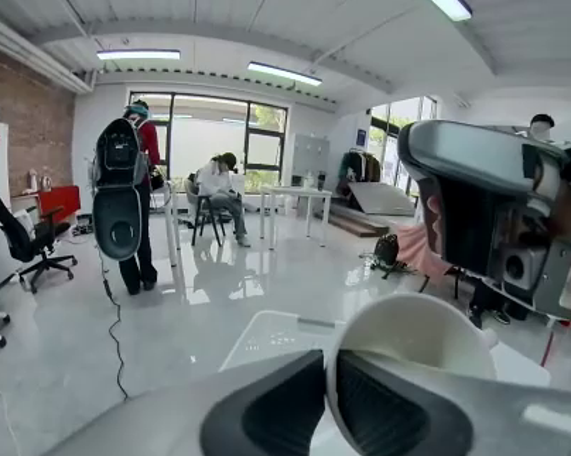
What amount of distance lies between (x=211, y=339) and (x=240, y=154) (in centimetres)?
448.9

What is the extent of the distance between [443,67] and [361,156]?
3.000 meters

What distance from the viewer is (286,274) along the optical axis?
211.2 centimetres

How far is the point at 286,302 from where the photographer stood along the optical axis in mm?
1651

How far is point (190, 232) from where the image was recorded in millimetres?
3235

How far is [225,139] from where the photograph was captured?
187.31 inches

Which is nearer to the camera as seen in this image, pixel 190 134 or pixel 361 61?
pixel 361 61

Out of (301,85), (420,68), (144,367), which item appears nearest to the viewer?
(144,367)

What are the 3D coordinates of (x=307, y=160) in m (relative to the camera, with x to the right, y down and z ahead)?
(0.471, -1.559, 4.788)

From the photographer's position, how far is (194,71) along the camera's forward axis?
12.290 ft

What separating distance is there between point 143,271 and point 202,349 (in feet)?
3.001

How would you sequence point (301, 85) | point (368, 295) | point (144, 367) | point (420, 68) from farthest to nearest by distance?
point (301, 85) → point (420, 68) → point (368, 295) → point (144, 367)

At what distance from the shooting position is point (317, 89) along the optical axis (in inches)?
167.60

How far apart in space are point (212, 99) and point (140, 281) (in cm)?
423.7

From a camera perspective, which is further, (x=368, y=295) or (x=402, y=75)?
(x=402, y=75)

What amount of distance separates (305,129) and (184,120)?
2.748 m

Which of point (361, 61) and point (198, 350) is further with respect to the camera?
point (361, 61)

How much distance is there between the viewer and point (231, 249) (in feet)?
8.873

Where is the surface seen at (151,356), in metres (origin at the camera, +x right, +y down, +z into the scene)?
(-0.782, 0.696, 1.023)

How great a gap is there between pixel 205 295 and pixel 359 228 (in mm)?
3045

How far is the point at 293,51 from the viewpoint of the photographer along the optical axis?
2648mm

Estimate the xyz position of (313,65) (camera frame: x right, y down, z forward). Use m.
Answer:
(0.328, -2.523, 2.887)

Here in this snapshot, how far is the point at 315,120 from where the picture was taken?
498.4cm
